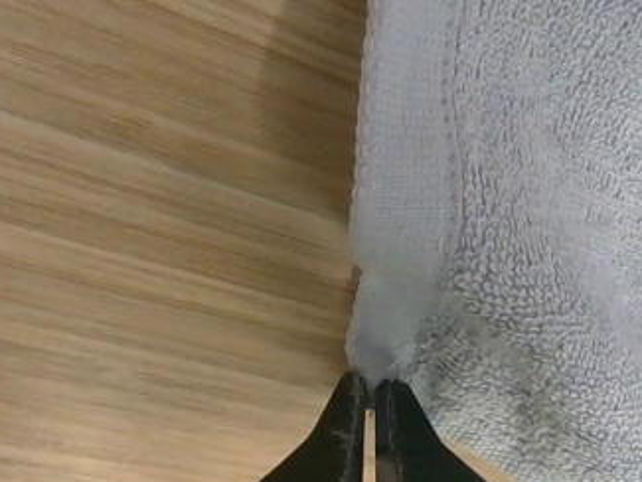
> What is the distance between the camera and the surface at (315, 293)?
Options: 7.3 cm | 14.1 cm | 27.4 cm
14.1 cm
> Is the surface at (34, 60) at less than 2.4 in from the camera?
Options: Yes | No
No
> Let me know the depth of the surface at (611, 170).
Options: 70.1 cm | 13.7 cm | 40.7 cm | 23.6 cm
13.7 cm
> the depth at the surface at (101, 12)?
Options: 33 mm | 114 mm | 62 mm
114 mm
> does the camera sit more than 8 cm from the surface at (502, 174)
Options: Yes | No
Yes
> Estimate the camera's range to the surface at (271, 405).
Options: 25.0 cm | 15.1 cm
15.1 cm
